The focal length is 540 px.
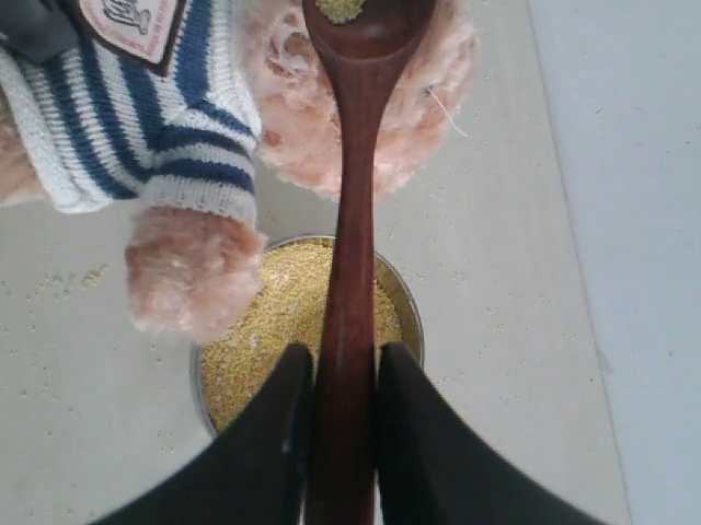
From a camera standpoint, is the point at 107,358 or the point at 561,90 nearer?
the point at 107,358

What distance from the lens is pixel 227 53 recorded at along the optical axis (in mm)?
191

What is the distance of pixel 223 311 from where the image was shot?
19.0cm

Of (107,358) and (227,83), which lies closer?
(227,83)

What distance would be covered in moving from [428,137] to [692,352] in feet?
1.117

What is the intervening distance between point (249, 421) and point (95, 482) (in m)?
0.269

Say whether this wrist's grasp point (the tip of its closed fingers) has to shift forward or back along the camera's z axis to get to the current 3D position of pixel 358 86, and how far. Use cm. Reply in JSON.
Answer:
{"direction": "forward", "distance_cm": 2.1}

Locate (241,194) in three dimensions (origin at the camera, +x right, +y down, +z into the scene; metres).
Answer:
(-0.040, -0.017, 0.204)

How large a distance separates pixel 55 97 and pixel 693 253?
1.400 ft

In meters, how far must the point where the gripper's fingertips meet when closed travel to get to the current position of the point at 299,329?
0.209

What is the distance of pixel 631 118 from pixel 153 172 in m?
0.383

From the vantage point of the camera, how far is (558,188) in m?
0.498

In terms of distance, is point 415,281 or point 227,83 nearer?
point 227,83

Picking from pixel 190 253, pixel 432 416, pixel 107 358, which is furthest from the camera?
pixel 107 358

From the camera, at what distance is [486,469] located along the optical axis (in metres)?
0.071

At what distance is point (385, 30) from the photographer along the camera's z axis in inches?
5.78

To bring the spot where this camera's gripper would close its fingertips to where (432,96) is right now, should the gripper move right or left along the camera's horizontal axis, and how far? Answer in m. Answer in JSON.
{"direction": "right", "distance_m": 0.032}

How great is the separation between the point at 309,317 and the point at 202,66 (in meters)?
0.179

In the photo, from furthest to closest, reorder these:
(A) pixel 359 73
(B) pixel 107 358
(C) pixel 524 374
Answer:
(C) pixel 524 374, (B) pixel 107 358, (A) pixel 359 73

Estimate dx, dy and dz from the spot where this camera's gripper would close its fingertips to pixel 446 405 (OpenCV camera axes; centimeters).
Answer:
(1.7, -0.4, -3.0)

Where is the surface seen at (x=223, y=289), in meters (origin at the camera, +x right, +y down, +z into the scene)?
(-0.043, 0.018, 0.189)

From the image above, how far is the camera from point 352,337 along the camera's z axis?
0.102 m

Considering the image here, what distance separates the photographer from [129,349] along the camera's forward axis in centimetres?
31.5

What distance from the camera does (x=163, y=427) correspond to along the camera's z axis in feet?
1.044

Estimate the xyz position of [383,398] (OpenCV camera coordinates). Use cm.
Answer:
(0.6, 2.9, 9.7)

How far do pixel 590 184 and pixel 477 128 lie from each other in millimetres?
115

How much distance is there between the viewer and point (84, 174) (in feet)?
0.665
